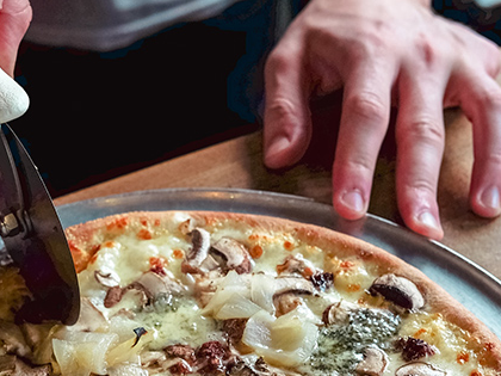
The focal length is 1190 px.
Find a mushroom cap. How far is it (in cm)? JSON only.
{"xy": [399, 291], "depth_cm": 70.2}
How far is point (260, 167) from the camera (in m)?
0.854
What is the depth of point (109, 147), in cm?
104.0
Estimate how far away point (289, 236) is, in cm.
75.7
